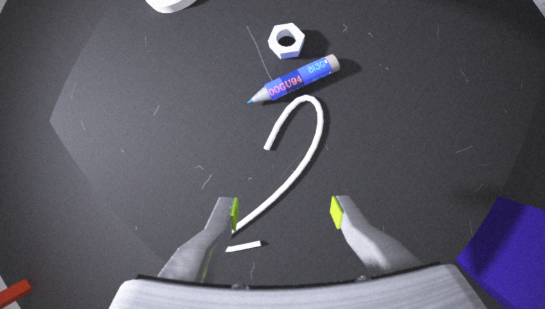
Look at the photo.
Depth-wise, along the approach, the nut lies in front of the fingers by 0.15 meters.
To land the fingertips on the marker, translate the gripper 0.02 meters right, 0.06 meters up and 0.12 meters forward.
For a straight-on approach to the nut, shift the end effector 0.01 meters right and 0.11 meters up.
In the plane at right angles to the fingers, the tool must move to align with the point at (140, 44) by 0.17 meters left and 0.11 meters up.
For the fingers to line up with the point at (375, 150), the hand should shift 0.10 meters right.
The point at (101, 188) lies roughly 0.28 meters from the fingertips.
